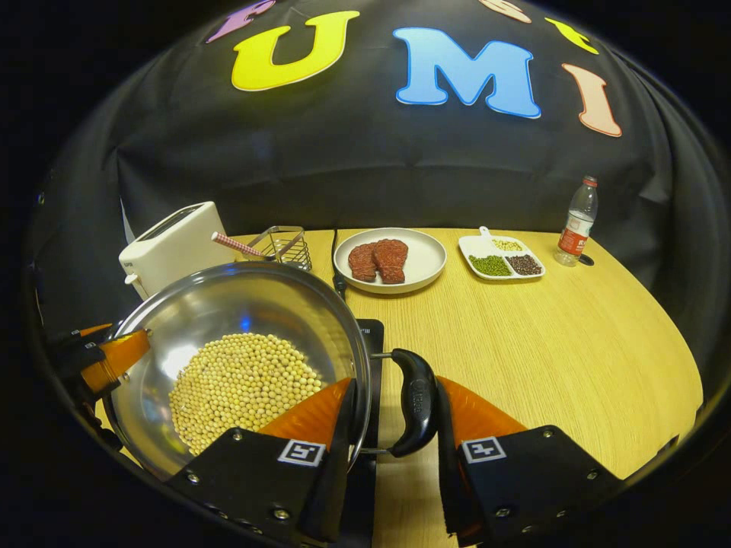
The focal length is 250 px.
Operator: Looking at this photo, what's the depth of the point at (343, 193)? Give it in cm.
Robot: 57.1
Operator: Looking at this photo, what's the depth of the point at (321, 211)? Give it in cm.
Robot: 60.5
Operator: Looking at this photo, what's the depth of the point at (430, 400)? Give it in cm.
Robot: 10.7
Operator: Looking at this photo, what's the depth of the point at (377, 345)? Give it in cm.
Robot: 29.5
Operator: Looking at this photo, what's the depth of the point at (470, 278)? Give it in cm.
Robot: 41.6
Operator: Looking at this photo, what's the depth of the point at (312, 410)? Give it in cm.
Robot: 10.0
